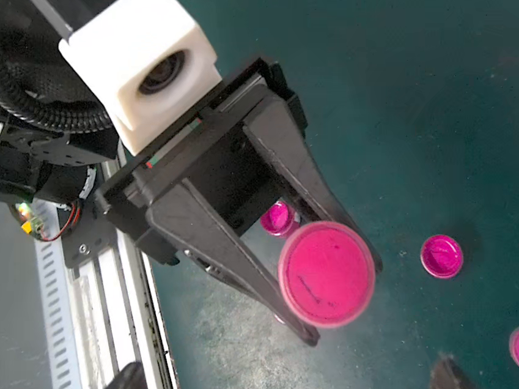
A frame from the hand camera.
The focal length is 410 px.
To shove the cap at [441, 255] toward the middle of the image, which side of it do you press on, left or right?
right
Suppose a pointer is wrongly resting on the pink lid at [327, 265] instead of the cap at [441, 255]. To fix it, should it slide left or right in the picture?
right
